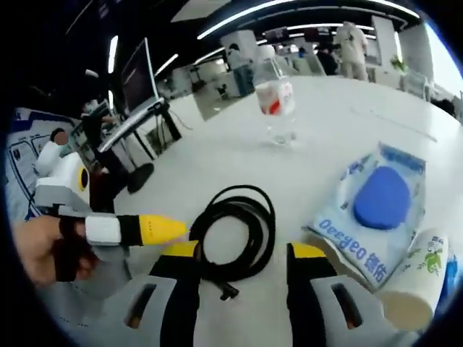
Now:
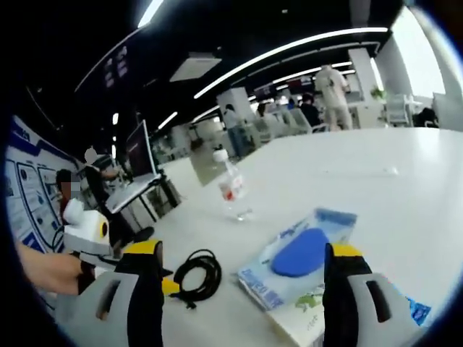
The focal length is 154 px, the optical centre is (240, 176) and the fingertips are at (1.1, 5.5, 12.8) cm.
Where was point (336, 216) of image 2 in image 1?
[405, 157]
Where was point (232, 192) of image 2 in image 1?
[280, 101]
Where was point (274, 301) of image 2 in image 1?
[379, 270]
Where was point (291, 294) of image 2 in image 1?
[392, 257]
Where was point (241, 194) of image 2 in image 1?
[289, 108]
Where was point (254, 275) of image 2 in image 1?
[337, 228]
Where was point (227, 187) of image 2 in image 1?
[273, 93]
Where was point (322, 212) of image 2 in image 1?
[387, 149]
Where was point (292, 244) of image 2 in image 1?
[370, 183]
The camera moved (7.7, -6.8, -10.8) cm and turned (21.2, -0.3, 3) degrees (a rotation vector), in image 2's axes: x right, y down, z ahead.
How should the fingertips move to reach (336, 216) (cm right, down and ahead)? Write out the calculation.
Same point in image 1: (405, 157)
Lens distortion: too large to triangulate
Depth ≈ 24.0 cm
Right of the camera ≈ 17.8 cm
Down from the camera ≈ 7.4 cm
Offset = (right, down, depth) - fingertips = (17.8, 7.4, 24.0) - (1.1, 5.5, 12.8) = (16.7, 1.9, 11.2) cm
Between the fingers? no
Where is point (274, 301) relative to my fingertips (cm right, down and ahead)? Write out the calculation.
Same point in image 1: (379, 270)
Lens distortion: too large to triangulate
Depth ≈ 14.6 cm
Right of the camera ≈ 4.3 cm
Down from the camera ≈ 16.1 cm
Offset = (right, down, depth) - fingertips = (4.3, 16.1, 14.6) - (1.1, 5.5, 12.8) = (3.2, 10.6, 1.8) cm
Between the fingers? no
